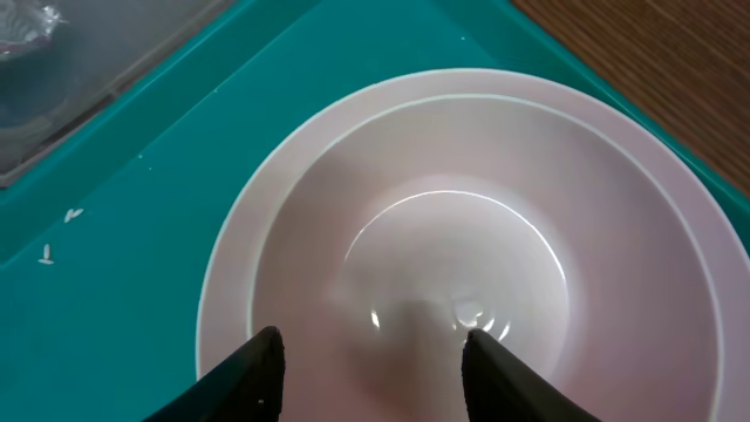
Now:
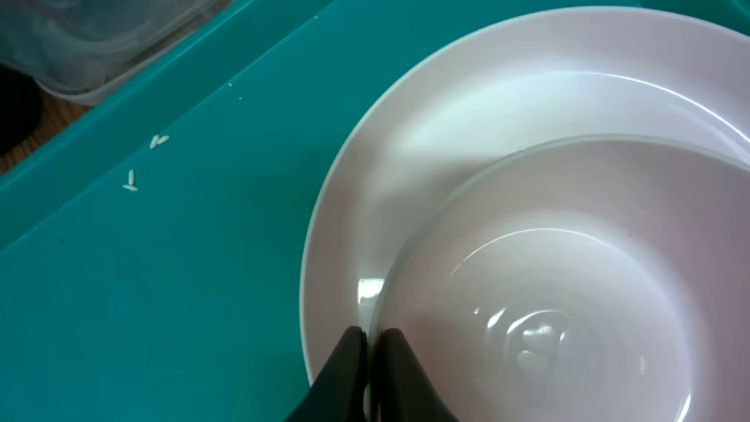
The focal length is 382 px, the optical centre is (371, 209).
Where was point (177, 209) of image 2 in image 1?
[93, 276]
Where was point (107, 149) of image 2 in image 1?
[22, 225]
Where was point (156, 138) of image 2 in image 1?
[71, 212]
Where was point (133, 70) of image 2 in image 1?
[47, 150]
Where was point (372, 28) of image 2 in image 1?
[268, 96]
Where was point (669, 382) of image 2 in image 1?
hidden
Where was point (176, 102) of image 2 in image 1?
[90, 176]
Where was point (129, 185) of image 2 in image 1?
[45, 259]
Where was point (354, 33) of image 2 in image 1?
[253, 101]
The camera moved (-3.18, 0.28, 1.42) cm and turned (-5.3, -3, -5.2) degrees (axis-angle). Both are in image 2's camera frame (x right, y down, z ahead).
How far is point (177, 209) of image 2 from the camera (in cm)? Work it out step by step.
In image 1: (93, 276)
Lens distortion: small
With the camera's turn undone = (93, 276) rotated by (5.3, 3, 5.2) degrees = (122, 215)
Parallax in x = 122 - 177 = -55 px
Pixels from centre = 122 - 371 = -249 px
Depth = (focal length * move right - pixels from centre * move ahead) / parallax = (382 * (-3.18) - (-249) * 1.42) / (-55) = (-1214.76 - (-353.58)) / (-55) = -861.18 / (-55) = 15.7 cm
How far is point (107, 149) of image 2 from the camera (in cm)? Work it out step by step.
In image 1: (22, 225)
Lens distortion: small
With the camera's turn undone = (22, 225) rotated by (5.3, 3, 5.2) degrees = (57, 160)
Parallax in x = 57 - 107 = -50 px
Pixels from centre = 57 - 371 = -314 px
Depth = (focal length * move right - pixels from centre * move ahead) / parallax = (382 * (-3.18) - (-314) * 1.42) / (-50) = (-1214.76 - (-445.88)) / (-50) = -768.88 / (-50) = 15.4 cm
